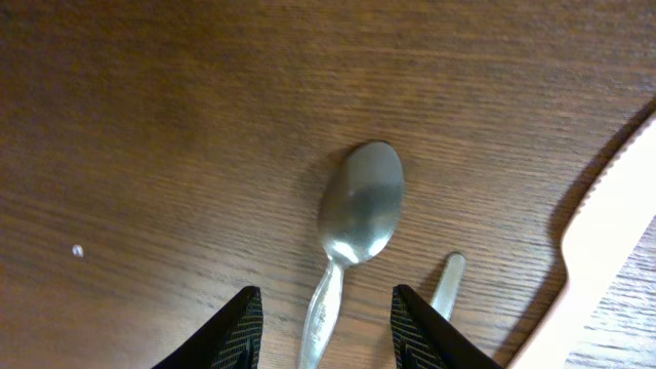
the surface at (71, 232) / the spoon seen at (358, 205) distance: 0.136 metres
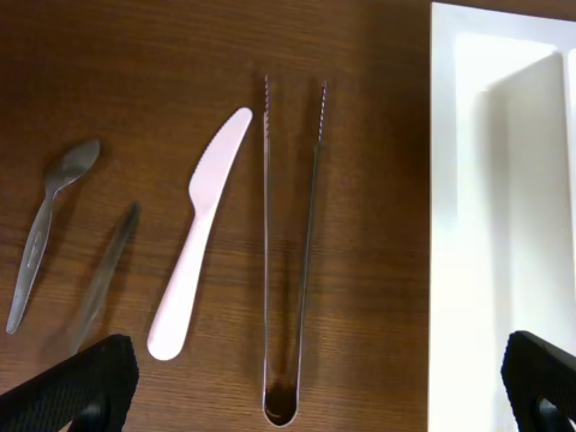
the white plastic knife seen at (196, 253) / the metal spoon seen at (43, 226) distance: 0.098 metres
